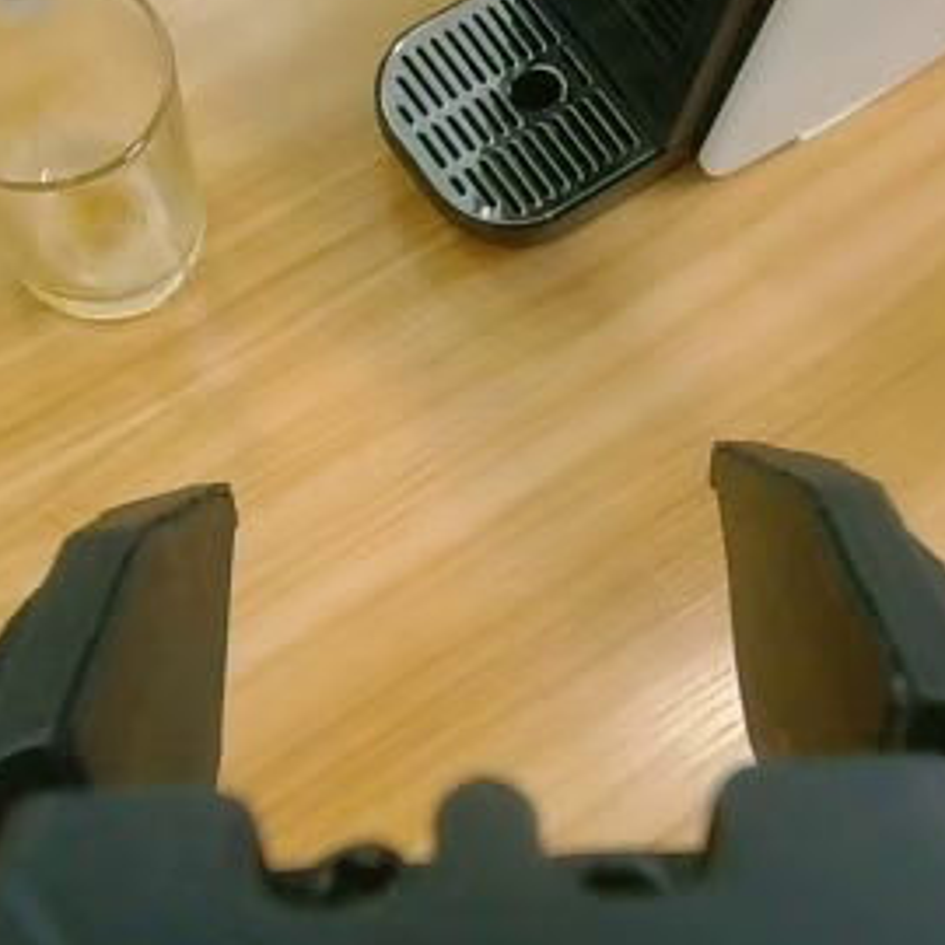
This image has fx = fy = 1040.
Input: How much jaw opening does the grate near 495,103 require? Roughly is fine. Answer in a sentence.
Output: Measured across, the grate near 495,103 comes to 71 millimeters.
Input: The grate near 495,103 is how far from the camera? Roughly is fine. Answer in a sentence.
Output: The camera is separated from the grate near 495,103 by 352 millimeters.
